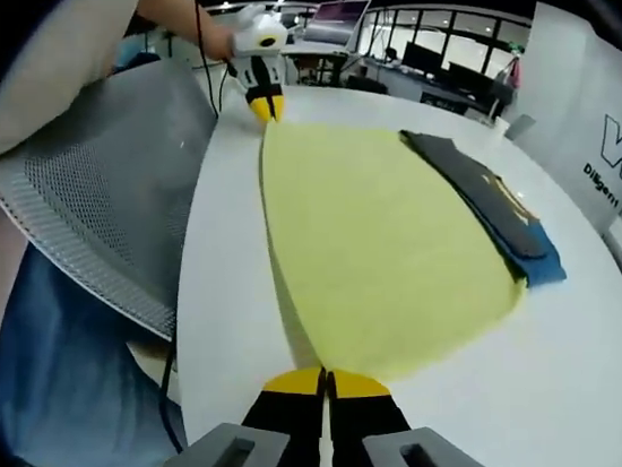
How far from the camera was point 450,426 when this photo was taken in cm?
10.0

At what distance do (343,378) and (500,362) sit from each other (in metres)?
0.16

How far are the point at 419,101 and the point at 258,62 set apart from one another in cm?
214.3

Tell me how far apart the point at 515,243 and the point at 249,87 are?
43.3cm

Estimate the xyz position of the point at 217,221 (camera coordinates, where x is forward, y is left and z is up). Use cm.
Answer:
(21.8, 8.9, 1.3)

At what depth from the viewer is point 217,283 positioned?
6.75 inches

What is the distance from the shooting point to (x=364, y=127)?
1.385 feet

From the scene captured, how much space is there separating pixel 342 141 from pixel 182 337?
13.08 inches

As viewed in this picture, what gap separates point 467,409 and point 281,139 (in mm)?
387

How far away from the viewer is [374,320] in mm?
155

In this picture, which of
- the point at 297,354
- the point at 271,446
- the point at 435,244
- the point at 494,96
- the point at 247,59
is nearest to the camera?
the point at 271,446

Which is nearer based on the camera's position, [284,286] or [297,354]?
[297,354]

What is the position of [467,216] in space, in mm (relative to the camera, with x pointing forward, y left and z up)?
(259, -199, 27)

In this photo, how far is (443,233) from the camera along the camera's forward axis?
0.753ft

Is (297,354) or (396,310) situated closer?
(297,354)

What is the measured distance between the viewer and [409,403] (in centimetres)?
11.6

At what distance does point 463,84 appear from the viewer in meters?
2.15

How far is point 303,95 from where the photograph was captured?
56.7 cm

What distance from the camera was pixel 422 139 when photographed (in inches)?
15.08

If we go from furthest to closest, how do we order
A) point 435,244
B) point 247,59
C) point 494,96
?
point 494,96 > point 247,59 > point 435,244

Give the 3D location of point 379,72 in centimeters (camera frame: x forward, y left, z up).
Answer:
(225.2, -75.3, 189.7)

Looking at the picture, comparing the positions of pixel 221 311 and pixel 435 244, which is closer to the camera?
pixel 221 311

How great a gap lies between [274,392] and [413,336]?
11.4 cm
